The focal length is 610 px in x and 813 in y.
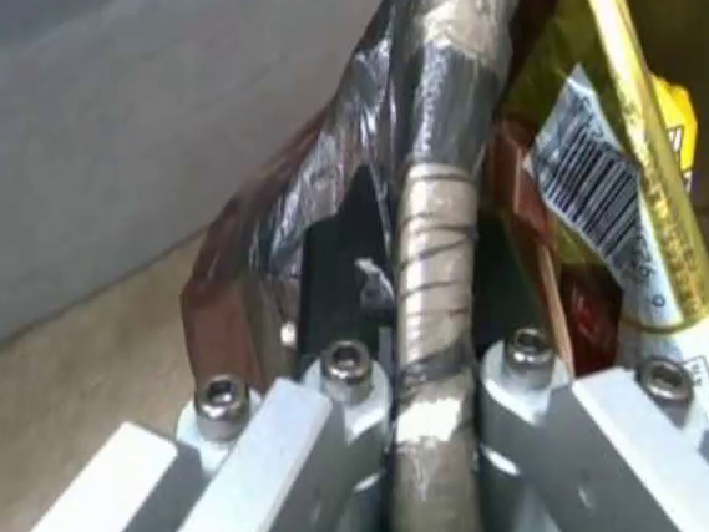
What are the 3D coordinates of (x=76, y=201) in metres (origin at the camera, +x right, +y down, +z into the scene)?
(-0.125, -0.022, 0.264)

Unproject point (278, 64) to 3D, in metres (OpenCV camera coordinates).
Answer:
(-0.039, -0.077, 0.304)

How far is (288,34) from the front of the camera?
0.299 meters

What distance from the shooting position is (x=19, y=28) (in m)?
0.211

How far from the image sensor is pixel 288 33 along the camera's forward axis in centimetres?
29.7

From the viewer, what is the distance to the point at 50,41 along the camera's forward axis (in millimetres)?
215

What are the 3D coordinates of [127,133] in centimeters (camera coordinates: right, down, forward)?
(-10.0, -4.4, 26.1)

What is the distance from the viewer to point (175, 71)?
26.0 cm

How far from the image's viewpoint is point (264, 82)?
1.003 ft

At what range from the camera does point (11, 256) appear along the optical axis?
26.3 cm

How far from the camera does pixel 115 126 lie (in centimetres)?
25.5

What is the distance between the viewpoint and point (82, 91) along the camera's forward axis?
23.3cm
